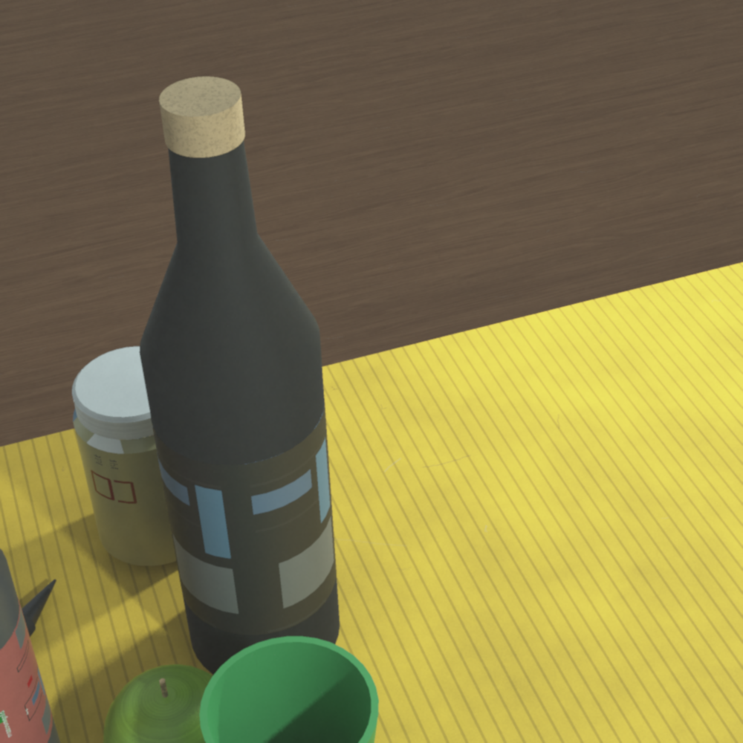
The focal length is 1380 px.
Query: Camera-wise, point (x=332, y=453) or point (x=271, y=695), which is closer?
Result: point (x=271, y=695)
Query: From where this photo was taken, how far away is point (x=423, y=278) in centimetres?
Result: 201.6 cm
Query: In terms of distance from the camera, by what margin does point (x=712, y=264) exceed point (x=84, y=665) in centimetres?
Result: 133.7 cm
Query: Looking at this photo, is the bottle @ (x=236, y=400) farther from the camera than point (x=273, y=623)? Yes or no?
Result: no
